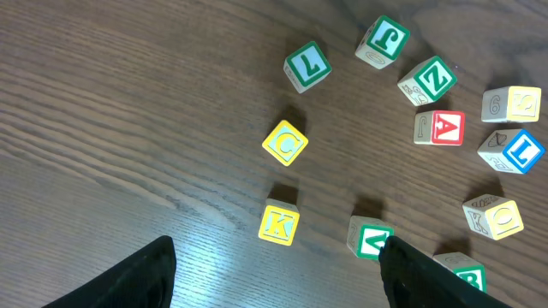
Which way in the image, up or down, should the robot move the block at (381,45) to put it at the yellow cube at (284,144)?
Down

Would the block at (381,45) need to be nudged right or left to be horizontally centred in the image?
Left

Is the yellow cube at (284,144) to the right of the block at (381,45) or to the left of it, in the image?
Left

